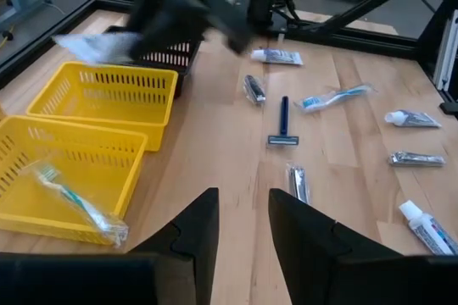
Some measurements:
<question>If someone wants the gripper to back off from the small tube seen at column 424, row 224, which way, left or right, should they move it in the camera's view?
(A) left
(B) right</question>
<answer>(A)</answer>
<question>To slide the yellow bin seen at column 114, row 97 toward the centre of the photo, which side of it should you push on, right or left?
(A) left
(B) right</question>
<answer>(A)</answer>
